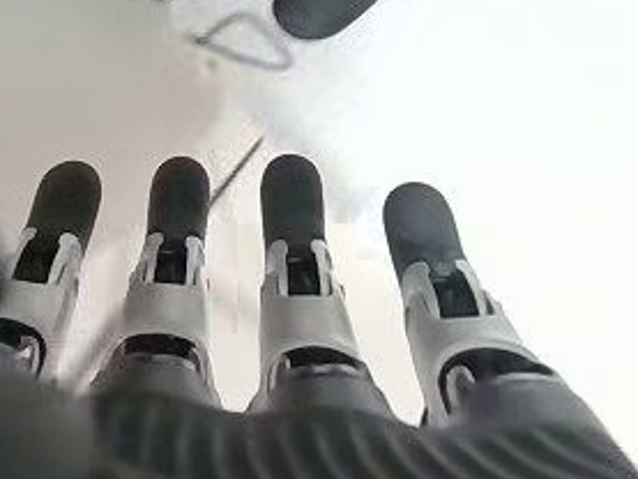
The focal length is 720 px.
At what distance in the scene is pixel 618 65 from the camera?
1.803 ft

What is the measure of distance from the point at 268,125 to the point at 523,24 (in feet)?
0.653

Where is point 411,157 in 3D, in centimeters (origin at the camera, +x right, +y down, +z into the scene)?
(7.0, -6.6, 58.3)

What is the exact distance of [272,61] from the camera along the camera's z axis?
56.8 centimetres

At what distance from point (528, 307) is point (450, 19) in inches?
8.98

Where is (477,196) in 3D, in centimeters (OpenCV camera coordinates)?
(11.8, -3.6, 58.8)

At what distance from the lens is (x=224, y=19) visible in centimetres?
56.1

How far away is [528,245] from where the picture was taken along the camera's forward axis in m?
0.595

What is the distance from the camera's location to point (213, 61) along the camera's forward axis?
56.9 cm

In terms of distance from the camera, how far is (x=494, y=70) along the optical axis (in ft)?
1.826

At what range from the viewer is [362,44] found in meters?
0.561

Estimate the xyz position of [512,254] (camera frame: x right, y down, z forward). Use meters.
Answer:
(0.143, 0.008, 0.599)

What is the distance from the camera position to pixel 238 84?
0.575 metres

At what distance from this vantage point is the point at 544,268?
59.9cm
